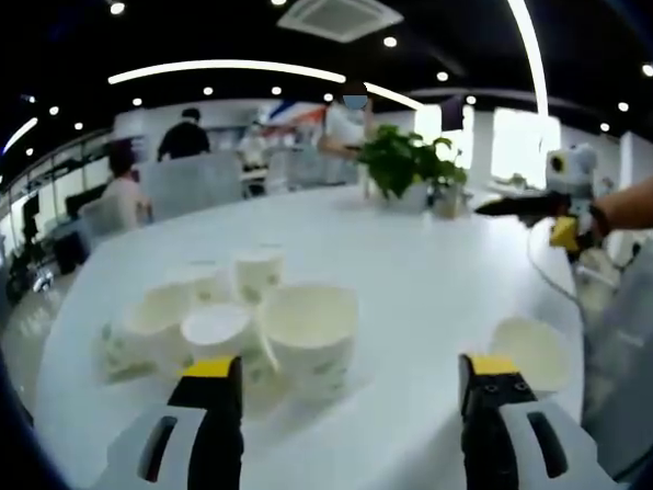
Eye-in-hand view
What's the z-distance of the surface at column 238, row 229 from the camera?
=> Approx. 0.618 m.
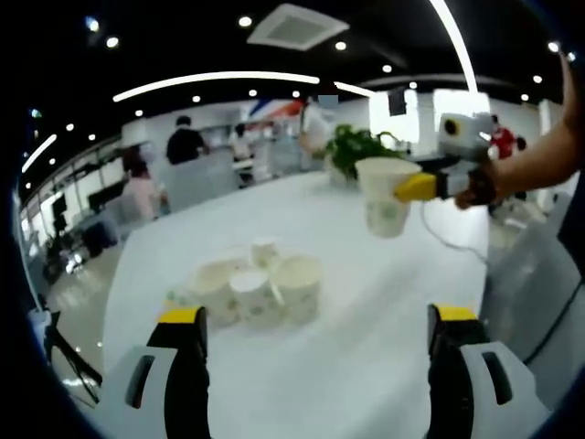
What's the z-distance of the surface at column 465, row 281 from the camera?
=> Approx. 0.275 m.
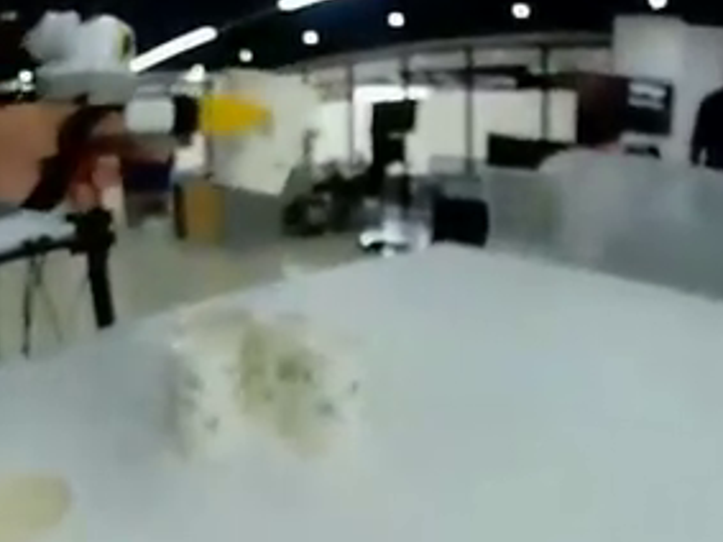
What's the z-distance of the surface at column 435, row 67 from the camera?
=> Approx. 5.528 m.
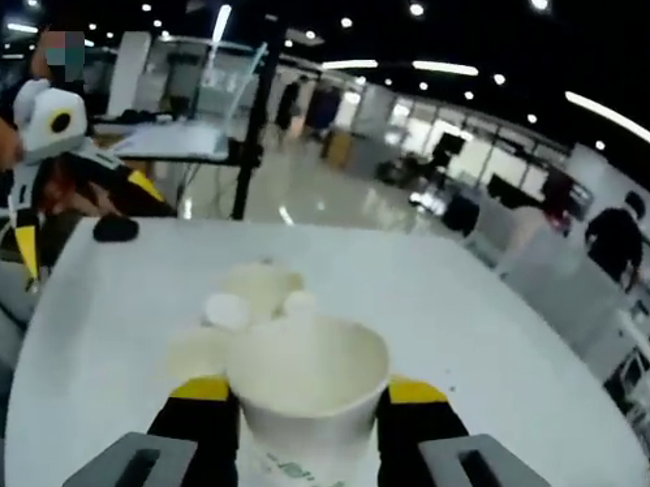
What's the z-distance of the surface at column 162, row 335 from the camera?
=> Approx. 0.284 m.
